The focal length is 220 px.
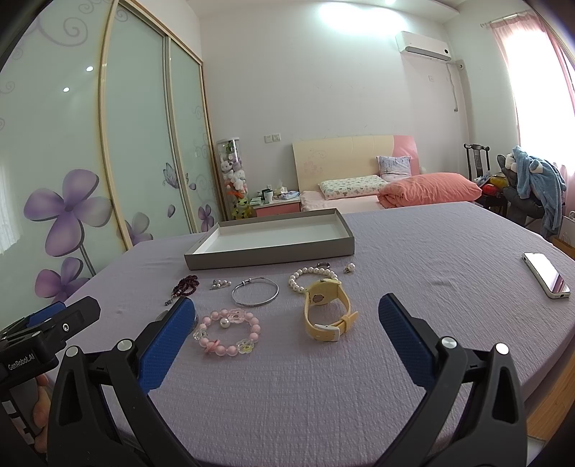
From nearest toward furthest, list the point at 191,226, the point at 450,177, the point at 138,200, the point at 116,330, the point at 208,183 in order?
1. the point at 116,330
2. the point at 138,200
3. the point at 450,177
4. the point at 191,226
5. the point at 208,183

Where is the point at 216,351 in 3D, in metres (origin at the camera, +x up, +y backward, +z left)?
(-0.128, -0.207, 0.077)

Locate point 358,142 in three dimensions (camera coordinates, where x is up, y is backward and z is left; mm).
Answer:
(1007, -2224, -797)

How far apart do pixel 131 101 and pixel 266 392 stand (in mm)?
1505

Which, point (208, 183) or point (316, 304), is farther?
point (208, 183)

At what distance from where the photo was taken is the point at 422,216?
0.51 metres

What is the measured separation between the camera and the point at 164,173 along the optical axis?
4.391ft

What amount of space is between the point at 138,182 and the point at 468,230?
4.808ft

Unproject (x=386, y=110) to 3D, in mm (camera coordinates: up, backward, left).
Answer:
(1453, -2139, -1183)

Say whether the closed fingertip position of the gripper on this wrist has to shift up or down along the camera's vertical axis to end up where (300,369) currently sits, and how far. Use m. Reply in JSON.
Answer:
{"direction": "down", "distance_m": 0.095}

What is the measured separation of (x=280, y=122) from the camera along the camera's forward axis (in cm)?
222.3

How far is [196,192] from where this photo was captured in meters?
1.80

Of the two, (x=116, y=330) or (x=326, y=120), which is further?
(x=326, y=120)

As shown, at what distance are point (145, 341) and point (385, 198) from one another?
1806 mm

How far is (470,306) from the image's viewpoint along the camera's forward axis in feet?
0.64

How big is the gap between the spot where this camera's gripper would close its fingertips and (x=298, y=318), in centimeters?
14.4

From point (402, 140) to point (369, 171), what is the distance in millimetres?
596

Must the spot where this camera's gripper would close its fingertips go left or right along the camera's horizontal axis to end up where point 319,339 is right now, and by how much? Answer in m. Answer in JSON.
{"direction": "right", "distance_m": 0.033}

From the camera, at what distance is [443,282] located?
0.26 m

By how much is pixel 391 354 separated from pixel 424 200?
130.5cm

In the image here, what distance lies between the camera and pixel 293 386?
167mm

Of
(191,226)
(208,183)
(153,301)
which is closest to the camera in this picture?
(153,301)

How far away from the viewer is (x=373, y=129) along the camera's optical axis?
2224mm

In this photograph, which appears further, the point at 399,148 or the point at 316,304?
the point at 399,148

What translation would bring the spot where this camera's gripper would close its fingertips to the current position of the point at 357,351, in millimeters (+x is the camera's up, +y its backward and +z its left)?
(-82, -64, -70)

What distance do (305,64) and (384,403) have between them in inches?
109.13

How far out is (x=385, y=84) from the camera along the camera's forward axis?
79.72 inches
